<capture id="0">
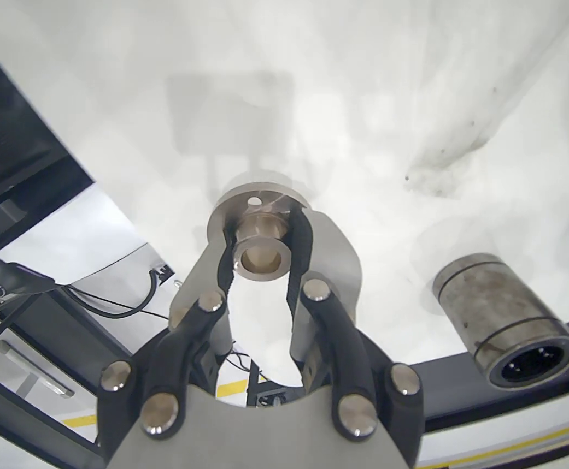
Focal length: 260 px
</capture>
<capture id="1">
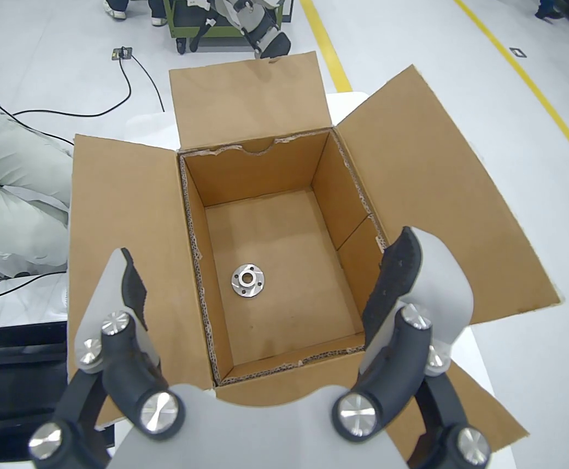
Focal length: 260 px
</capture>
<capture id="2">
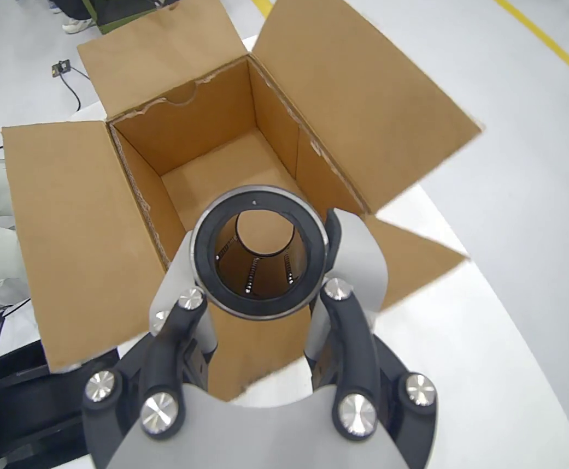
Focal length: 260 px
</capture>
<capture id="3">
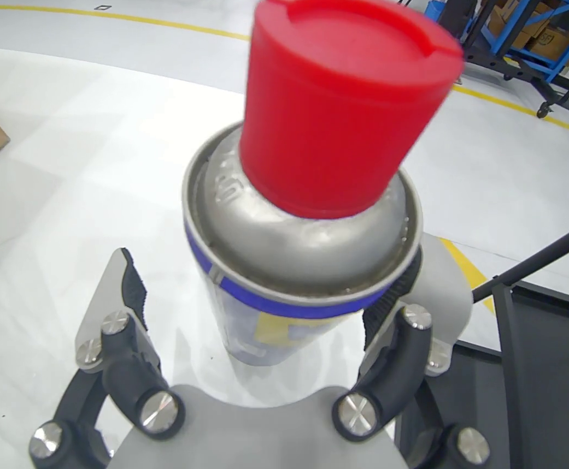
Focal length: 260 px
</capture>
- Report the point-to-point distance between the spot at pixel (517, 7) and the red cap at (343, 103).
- approx. 3068mm
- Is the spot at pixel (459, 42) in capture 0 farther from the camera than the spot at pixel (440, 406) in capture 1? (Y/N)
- Y
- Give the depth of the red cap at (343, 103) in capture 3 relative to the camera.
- approx. 36mm
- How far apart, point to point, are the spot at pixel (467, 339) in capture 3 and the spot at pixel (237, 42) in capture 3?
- approx. 2170mm
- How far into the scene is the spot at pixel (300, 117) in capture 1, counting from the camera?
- approx. 375mm
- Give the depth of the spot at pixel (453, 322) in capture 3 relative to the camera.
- approx. 77mm
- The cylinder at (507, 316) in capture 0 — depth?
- approx. 143mm
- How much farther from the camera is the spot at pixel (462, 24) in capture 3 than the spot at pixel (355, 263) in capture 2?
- 1737mm
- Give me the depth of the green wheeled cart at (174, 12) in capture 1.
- approx. 1377mm
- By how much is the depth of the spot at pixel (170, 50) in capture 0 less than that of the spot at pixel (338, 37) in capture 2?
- 137mm
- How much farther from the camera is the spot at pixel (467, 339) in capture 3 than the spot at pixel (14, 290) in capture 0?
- 334mm
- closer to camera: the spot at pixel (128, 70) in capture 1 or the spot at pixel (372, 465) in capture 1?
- the spot at pixel (372, 465) in capture 1
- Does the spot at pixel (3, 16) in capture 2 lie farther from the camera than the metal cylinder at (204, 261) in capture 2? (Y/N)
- Y
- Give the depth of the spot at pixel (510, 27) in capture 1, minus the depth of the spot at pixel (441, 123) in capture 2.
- 1859mm
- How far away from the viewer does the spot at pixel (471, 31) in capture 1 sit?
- approx. 1969mm
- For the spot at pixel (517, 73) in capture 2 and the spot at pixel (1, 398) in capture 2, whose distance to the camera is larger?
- the spot at pixel (517, 73) in capture 2
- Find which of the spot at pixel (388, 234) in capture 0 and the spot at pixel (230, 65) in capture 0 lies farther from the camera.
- the spot at pixel (388, 234) in capture 0
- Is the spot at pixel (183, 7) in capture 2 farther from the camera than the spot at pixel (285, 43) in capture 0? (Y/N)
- Y
